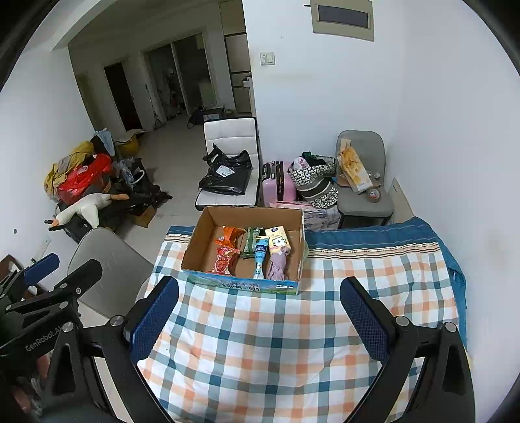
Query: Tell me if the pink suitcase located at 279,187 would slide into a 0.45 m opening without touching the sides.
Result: Yep.
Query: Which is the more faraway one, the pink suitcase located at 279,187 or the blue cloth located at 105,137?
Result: blue cloth
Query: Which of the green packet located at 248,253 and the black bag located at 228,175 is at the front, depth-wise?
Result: green packet
